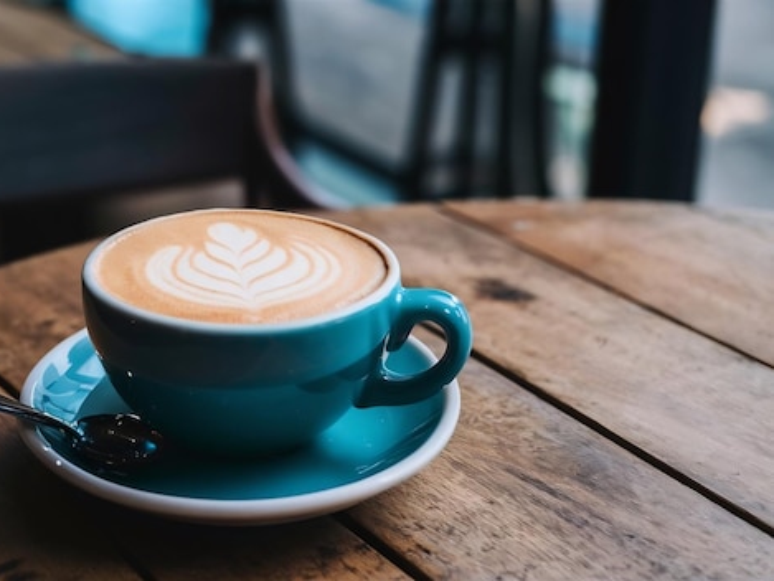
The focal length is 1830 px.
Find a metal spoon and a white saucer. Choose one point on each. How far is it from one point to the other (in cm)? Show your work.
Metal spoon: at (89, 431), depth ≈ 64.2 cm
White saucer: at (243, 482), depth ≈ 62.4 cm
Offset across the image ≈ 5.6 cm
Depth offset = 64.2 − 62.4 = 1.8 cm
Total distance = √(offset across the image² + depth offset²) = √(5.6² + 1.8²) = 5.9 cm
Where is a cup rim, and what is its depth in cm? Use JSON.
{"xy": [246, 327], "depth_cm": 59.9}
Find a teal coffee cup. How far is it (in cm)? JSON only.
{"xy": [258, 325], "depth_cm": 60.0}
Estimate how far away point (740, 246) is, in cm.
85.9
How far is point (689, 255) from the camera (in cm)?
84.7
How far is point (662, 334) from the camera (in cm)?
75.9
